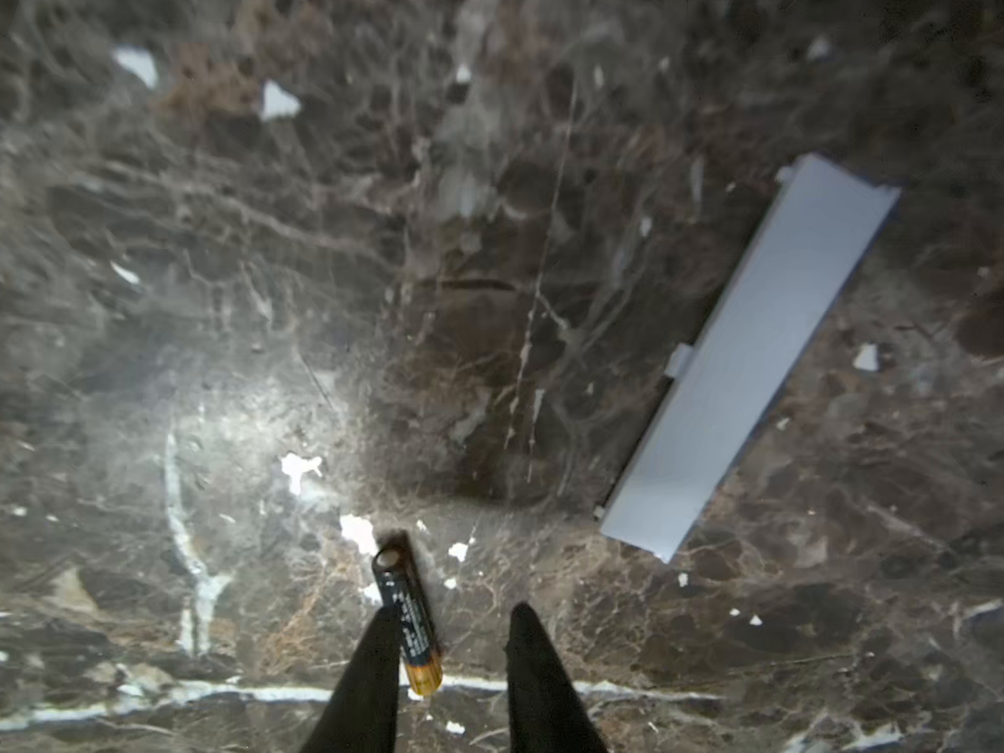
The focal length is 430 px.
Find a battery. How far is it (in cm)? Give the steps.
Pixel: (394, 569)
Opposite edges: (386, 545), (434, 691)
Size in the image = sqrt((434 - 386)^2 + (691 - 545)^2) = 154 px
Real size ≈ 4.5 cm
Depth = focal length * real size / size in the image = 430 * 4.5 / 154 = 12.6 cm
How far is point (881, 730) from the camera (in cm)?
14.9
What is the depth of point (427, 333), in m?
0.10
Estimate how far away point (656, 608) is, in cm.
13.1
